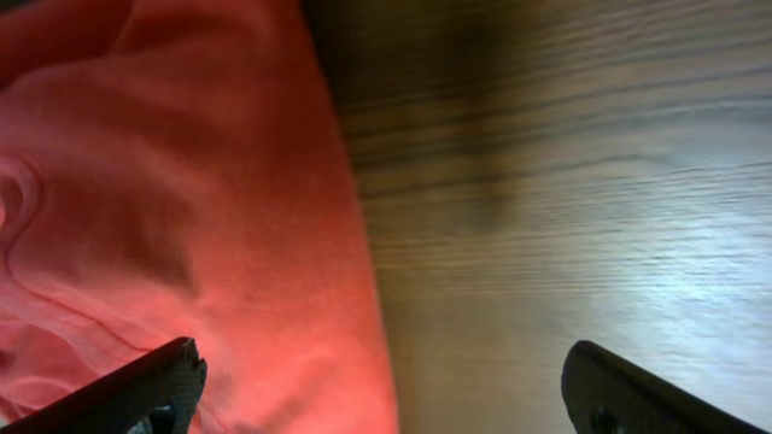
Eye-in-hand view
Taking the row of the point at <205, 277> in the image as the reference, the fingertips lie below it.
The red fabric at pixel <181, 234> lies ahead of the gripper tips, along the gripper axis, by 5.9 centimetres.
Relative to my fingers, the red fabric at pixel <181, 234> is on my left.
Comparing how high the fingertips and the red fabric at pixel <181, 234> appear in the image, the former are lower.
